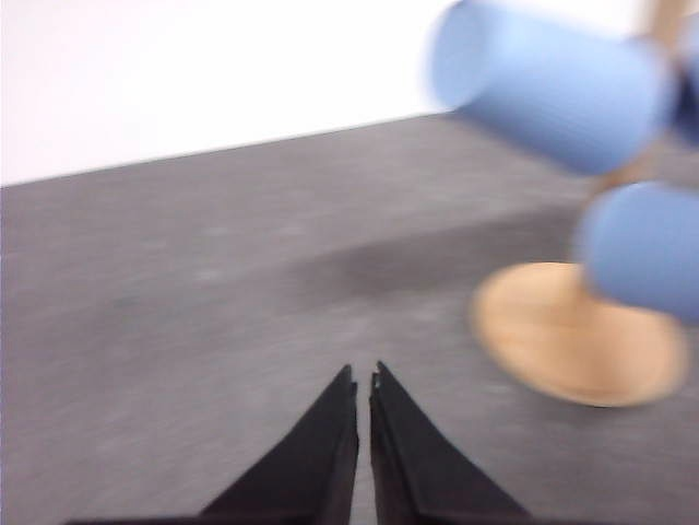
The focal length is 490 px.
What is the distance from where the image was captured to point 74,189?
24.63 inches

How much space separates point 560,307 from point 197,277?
338mm

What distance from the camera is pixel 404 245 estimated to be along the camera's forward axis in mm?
522

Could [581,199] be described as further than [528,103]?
Yes

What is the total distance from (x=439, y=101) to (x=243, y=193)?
1.327 ft

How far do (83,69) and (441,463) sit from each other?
66.2cm

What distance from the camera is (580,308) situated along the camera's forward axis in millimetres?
399

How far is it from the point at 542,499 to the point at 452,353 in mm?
125

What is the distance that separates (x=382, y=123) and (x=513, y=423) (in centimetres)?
52.9

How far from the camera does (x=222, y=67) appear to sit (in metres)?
0.636

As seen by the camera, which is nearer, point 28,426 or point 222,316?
point 28,426

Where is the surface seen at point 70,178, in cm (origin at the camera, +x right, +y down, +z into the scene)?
(-38.0, -10.7, 64.6)

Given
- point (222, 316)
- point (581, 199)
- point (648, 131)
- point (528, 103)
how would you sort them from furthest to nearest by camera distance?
point (581, 199) > point (222, 316) > point (648, 131) > point (528, 103)

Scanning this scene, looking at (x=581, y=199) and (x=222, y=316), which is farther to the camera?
(x=581, y=199)

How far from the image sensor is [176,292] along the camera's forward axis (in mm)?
472

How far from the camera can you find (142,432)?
35.6 centimetres

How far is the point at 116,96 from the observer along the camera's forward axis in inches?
24.23

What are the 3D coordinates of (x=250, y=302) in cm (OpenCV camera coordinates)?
(-10.5, 3.8, 45.9)

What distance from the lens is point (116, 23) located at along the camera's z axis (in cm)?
56.8

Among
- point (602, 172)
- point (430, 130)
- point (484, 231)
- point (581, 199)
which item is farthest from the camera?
point (430, 130)

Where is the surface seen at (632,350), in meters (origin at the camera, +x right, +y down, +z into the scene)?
(0.210, 0.069, 0.389)

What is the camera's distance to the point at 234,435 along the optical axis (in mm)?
352

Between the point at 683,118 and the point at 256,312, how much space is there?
14.02 inches
